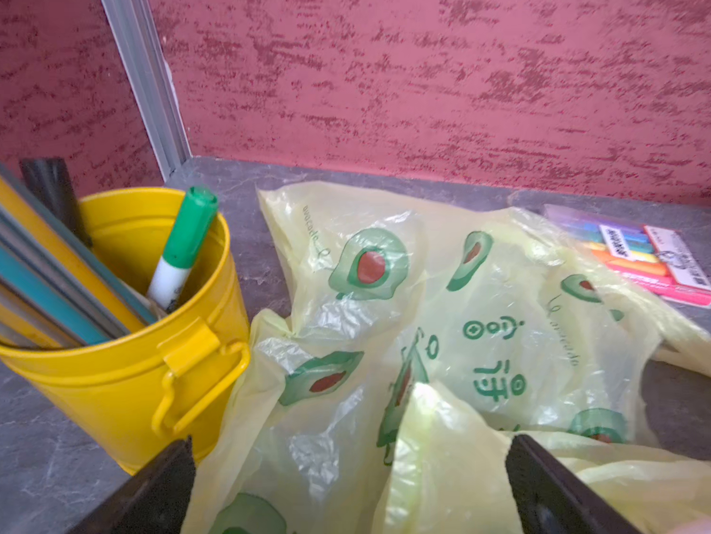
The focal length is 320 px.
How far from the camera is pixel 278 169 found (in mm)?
422

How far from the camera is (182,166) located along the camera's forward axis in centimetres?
41.4

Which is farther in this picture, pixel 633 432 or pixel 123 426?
pixel 633 432

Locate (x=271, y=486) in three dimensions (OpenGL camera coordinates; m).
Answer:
(-0.032, -0.077, -0.118)

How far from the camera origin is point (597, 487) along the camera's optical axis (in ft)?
0.45

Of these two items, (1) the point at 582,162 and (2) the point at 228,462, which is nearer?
(2) the point at 228,462

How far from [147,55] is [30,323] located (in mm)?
392

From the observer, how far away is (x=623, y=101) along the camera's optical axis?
371mm

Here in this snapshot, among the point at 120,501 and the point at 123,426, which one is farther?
the point at 123,426

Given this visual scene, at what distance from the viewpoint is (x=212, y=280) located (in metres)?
0.12

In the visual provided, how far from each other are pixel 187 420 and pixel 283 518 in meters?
0.05

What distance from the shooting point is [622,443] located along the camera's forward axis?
0.17 meters

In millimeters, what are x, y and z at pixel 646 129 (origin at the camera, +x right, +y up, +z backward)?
(344, 152, -388)

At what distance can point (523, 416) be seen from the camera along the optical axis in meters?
0.18

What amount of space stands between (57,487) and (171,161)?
37.5 centimetres

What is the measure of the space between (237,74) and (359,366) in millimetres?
387

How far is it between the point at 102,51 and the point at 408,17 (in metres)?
0.32

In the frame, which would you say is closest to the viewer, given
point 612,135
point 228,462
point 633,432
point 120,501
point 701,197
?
point 120,501

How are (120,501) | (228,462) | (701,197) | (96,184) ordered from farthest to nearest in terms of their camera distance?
(701,197) > (96,184) > (228,462) > (120,501)

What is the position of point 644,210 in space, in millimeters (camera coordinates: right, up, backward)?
(357, 66, -405)

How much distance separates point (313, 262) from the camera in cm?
20.1

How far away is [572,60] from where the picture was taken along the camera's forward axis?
0.35 metres

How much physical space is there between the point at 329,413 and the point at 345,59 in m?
0.37
